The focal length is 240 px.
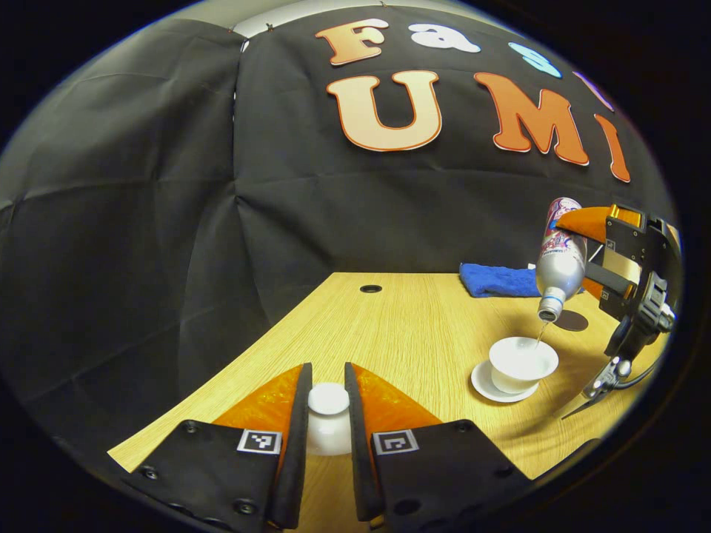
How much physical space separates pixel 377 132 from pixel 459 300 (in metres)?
0.547

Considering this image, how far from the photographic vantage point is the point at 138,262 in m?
0.330

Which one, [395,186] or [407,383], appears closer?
[407,383]

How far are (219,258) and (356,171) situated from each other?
469 mm

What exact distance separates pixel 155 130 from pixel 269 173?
0.369 m

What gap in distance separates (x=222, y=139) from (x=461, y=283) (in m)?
0.816

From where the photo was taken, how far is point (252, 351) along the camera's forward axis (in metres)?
0.316

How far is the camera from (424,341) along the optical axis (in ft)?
1.159

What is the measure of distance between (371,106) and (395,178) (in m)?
0.263

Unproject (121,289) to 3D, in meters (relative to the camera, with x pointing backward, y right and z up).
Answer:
(-0.289, -0.448, -0.048)

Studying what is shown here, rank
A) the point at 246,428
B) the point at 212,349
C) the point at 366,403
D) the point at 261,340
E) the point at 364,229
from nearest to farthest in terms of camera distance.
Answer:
the point at 246,428, the point at 366,403, the point at 261,340, the point at 212,349, the point at 364,229

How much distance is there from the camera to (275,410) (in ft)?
0.261

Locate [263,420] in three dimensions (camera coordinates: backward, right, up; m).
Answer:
(-0.070, -0.034, -0.070)

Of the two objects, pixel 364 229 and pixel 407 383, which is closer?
pixel 407 383

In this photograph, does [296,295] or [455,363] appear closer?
[455,363]

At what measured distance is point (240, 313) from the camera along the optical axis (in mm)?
638

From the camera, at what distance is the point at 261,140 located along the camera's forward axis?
0.572m

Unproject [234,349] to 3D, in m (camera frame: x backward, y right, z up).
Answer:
(-0.603, -0.356, -0.284)

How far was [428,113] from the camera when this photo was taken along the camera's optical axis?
0.507m

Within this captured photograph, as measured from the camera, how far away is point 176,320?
420mm

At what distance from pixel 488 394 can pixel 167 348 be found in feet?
2.000

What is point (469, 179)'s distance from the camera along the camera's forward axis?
56.1cm

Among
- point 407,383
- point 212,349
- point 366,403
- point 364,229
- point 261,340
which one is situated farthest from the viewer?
point 364,229
